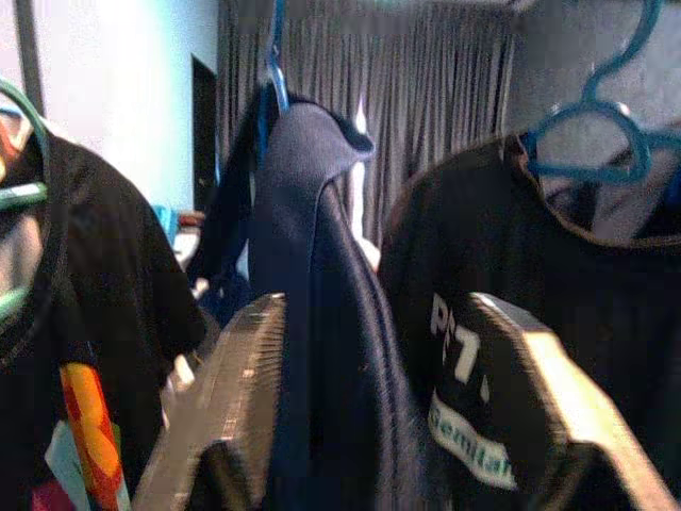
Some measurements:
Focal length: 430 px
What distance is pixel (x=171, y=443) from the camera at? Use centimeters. 6.8 centimeters
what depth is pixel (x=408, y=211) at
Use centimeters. 39.6 centimeters
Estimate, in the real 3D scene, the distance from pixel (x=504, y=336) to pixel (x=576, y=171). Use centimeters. 25.9 centimeters
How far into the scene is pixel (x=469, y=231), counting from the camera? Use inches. 13.7 inches
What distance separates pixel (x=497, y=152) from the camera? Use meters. 0.351 meters
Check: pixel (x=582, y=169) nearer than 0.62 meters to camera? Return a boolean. true
